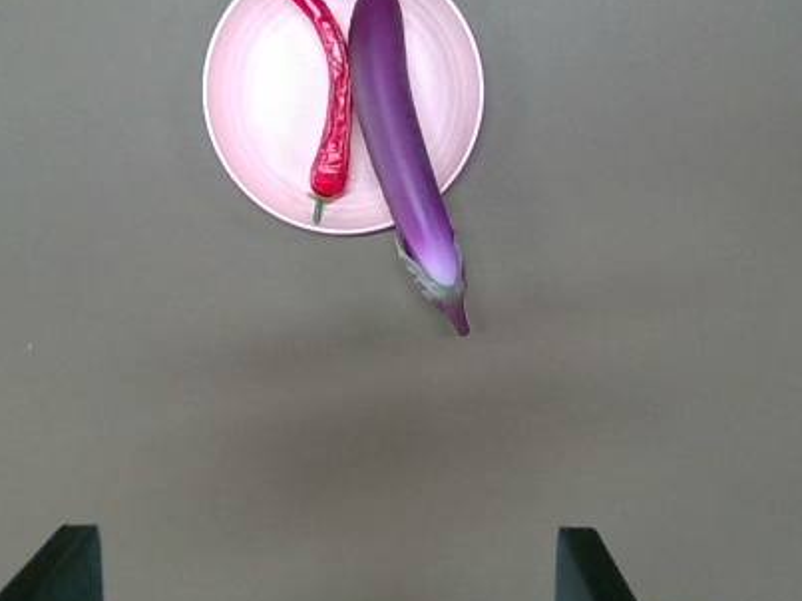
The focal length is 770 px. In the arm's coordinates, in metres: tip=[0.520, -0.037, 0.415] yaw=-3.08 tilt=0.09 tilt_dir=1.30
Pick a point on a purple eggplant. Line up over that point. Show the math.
Purple eggplant: pixel (377, 30)
Where the gripper would land: (383, 238)
Offset right in the image ≈ 0.000 m
Offset up in the image ≈ 0.146 m
Image right, in the arm's axes = (cos(yaw), sin(yaw)) = (cos(-3.08), sin(-3.08)) = (-0.998, -0.062)
Image up, in the arm's axes = (-sin(yaw), cos(yaw)) = (0.062, -0.998)
Move = offset right * image right + offset up * image up = 0.000 * (-0.998, -0.062) + 0.146 * (0.062, -0.998) = (0.009, -0.146) m
Goal = tip + move = (0.520, -0.037) + (0.009, -0.146) = (0.529, -0.183) m
Distance to move = sqrt(0.009^2 + (-0.146)^2) = 0.146 m
Lined up to begin with (within 0.02 m)? 0.146 >= 0.02, so no
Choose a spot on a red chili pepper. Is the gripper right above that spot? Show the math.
Red chili pepper: pixel (337, 136)
Where the gripper would land: (383, 238)
Offset right in the image ≈ -0.031 m
Offset up in the image ≈ 0.077 m
Image right, in the arm's axes = (cos(yaw), sin(yaw)) = (cos(-3.08), sin(-3.08)) = (-0.998, -0.062)
Image up, in the arm's axes = (-sin(yaw), cos(yaw)) = (0.062, -0.998)
Move = offset right * image right + offset up * image up = -0.031 * (-0.998, -0.062) + 0.077 * (0.062, -0.998) = (0.036, -0.075) m
Goal = tip + move = (0.520, -0.037) + (0.036, -0.075) = (0.556, -0.112) m
Distance to move = sqrt(0.036^2 + (-0.075)^2) = 0.083 m
Lined up (within 0.02 m)? 0.083 >= 0.02, so no
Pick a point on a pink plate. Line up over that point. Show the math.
Pink plate: pixel (265, 80)
Where the gripper would land: (383, 238)
Offset right in the image ≈ -0.082 m
Offset up in the image ≈ 0.117 m
Image right, in the arm's axes = (cos(yaw), sin(yaw)) = (cos(-3.08), sin(-3.08)) = (-0.998, -0.062)
Image up, in the arm's axes = (-sin(yaw), cos(yaw)) = (0.062, -0.998)
Move = offset right * image right + offset up * image up = -0.082 * (-0.998, -0.062) + 0.117 * (0.062, -0.998) = (0.089, -0.112) m
Goal = tip + move = (0.520, -0.037) + (0.089, -0.112) = (0.609, -0.149) m
Distance to move = sqrt(0.089^2 + (-0.112)^2) = 0.143 m
Lined up to begin with (within 0.02 m)? 0.143 >= 0.02, so no
